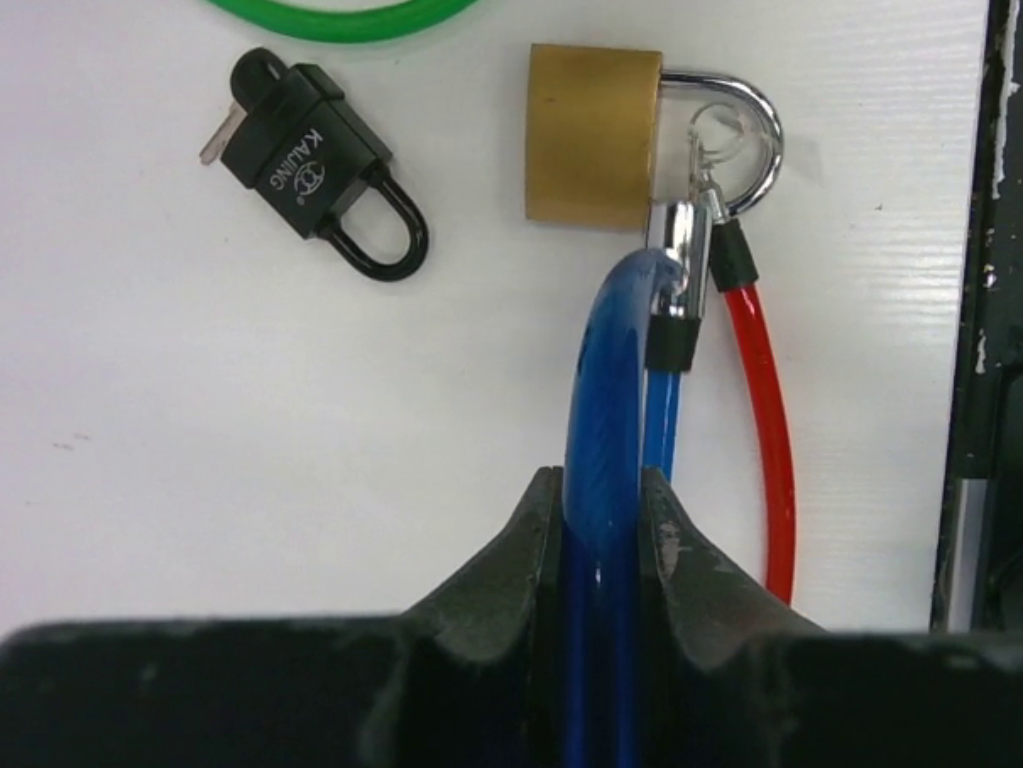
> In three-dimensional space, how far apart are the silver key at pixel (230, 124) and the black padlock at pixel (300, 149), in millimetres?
56 millimetres
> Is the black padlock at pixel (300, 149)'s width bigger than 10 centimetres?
no
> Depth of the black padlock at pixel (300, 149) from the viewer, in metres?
0.294 metres
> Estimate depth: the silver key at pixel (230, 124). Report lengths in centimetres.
32.3 centimetres
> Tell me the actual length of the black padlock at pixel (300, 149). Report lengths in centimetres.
10.7 centimetres
